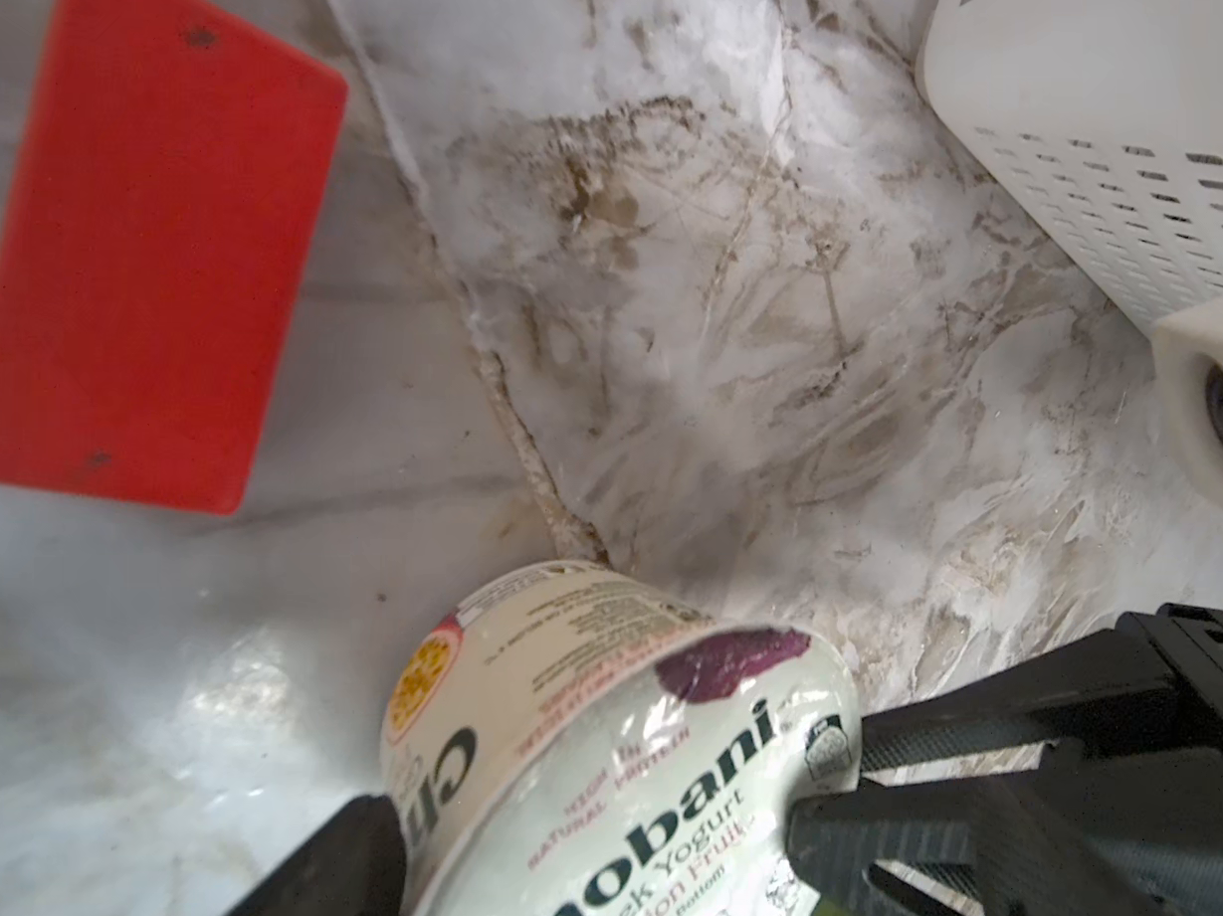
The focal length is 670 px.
the small red block @ <150, 238> length:
55 millimeters
